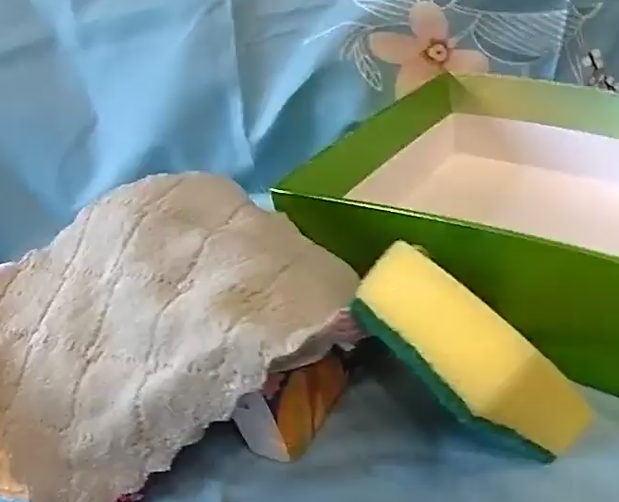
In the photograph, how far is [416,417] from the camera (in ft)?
0.792

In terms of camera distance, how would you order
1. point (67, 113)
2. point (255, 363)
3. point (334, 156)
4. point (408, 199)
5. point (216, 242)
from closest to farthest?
point (255, 363) → point (216, 242) → point (334, 156) → point (408, 199) → point (67, 113)

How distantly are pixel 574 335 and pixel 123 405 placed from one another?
0.181 m

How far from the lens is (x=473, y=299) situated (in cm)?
16.1

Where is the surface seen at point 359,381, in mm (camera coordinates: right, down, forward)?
(23, 61, 267)

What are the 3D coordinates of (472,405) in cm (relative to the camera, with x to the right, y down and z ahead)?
(4.4, 4.1, 14.8)

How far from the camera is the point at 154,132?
0.436m

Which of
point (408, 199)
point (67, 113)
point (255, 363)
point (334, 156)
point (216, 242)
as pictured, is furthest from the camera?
point (67, 113)

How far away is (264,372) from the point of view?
18.0 centimetres

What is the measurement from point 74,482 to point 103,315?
0.067 meters

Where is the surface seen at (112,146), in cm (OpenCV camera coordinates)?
(-15.9, -9.1, 45.2)

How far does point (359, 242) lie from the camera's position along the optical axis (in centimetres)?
27.6

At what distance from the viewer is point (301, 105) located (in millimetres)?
412

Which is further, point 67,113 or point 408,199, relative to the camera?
point 67,113

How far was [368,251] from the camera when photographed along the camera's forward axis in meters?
0.275

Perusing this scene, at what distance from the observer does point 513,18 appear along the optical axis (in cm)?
38.1

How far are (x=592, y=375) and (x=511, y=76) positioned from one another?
0.869ft

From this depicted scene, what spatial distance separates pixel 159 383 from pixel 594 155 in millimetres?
328

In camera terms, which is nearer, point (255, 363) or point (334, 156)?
point (255, 363)

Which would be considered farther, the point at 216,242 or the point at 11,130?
the point at 11,130

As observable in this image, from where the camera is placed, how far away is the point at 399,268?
0.182 meters

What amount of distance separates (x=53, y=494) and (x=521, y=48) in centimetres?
40.5

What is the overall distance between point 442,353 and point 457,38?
1.007 feet
